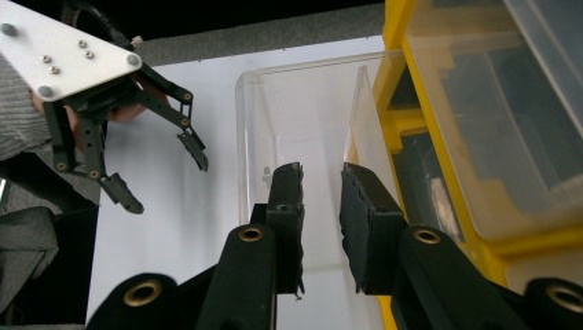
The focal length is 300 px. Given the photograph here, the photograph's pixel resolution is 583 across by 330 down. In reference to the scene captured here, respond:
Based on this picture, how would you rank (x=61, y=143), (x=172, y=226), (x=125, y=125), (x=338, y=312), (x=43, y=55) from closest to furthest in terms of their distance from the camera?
(x=43, y=55) < (x=61, y=143) < (x=338, y=312) < (x=172, y=226) < (x=125, y=125)

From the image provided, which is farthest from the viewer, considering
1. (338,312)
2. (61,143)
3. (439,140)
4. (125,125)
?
(125,125)

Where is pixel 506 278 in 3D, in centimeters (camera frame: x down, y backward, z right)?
(4.3, -11.2, 8.2)

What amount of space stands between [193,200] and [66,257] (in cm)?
26.4

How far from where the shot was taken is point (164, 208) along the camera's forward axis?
0.364 m

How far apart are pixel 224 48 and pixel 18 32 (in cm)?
112.0

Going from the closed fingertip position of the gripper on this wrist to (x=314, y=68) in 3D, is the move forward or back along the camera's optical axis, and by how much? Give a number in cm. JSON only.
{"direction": "forward", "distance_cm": 7.1}

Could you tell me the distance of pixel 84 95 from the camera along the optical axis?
0.745 ft

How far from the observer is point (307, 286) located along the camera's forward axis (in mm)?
322

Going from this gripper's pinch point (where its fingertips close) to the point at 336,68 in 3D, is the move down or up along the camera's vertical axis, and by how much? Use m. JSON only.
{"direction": "up", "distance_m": 0.067}

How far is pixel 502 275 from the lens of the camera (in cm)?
11.3

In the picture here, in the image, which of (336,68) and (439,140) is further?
(336,68)

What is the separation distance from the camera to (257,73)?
0.183m

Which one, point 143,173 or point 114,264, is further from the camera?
point 143,173

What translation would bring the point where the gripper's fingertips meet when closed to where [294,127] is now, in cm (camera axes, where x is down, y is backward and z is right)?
(-3.9, -14.4, -0.6)

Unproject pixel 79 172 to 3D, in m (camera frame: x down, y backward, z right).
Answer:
(0.006, -0.245, -0.175)

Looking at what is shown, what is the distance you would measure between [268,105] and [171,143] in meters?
0.234

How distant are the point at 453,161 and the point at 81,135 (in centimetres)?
26.3

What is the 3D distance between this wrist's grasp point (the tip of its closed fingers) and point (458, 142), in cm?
7.3

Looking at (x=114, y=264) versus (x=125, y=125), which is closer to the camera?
(x=114, y=264)

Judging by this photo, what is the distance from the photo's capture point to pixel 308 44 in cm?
119.9

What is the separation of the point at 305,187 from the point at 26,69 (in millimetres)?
273

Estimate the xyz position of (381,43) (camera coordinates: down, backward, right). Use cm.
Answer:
(-18.2, -44.6, 13.5)

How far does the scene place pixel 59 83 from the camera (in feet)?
0.611

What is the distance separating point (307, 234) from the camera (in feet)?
1.131

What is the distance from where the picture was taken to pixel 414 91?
215 millimetres

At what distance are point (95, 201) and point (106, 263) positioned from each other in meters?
0.876
